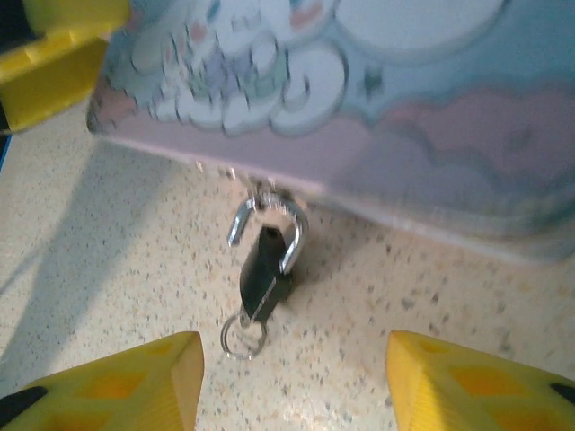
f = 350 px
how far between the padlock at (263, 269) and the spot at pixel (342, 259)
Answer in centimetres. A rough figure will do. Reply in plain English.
Straight line: 3 cm.
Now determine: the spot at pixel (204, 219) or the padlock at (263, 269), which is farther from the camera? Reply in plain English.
I think the spot at pixel (204, 219).
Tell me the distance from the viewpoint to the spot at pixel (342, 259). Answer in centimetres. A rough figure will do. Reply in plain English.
It's roughly 15 cm from the lens.
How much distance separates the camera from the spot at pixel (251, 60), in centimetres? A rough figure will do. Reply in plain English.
Somewhere near 9 cm.
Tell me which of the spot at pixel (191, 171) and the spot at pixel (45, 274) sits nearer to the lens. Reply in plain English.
Should be the spot at pixel (191, 171).
